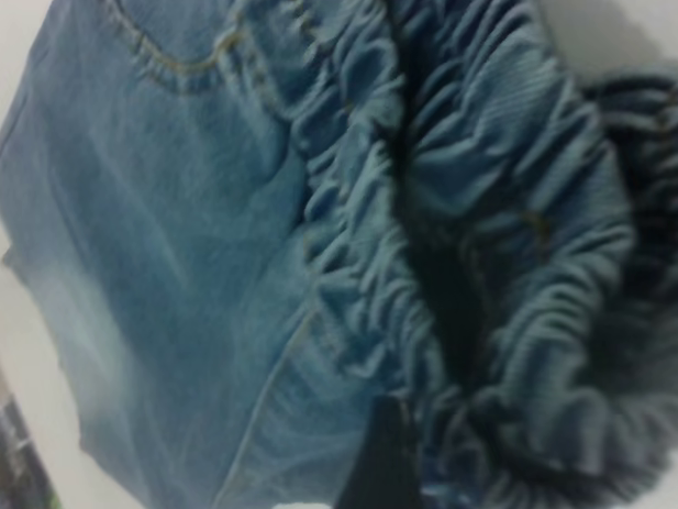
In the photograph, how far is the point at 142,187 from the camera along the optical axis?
27.2 cm

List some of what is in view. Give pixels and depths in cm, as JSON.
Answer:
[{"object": "waistband", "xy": [503, 245], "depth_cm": 13.5}]

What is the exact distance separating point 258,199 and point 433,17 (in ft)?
0.27

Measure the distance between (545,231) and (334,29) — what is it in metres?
0.07

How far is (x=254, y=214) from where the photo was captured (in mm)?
208

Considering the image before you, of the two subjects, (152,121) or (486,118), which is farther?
(152,121)

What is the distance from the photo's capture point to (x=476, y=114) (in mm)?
134

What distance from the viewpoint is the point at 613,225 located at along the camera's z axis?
120 millimetres

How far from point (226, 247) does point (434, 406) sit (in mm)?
127

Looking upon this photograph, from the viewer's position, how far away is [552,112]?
0.12 m

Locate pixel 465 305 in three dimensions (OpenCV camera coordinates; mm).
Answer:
(27, 11, 141)

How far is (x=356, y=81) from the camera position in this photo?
15.8 cm

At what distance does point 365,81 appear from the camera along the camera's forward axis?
0.511ft

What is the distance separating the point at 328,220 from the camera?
6.46 inches

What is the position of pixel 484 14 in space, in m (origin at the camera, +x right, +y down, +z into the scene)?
(0.028, -0.047, 0.132)

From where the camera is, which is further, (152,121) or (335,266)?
(152,121)

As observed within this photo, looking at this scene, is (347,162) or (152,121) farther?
(152,121)
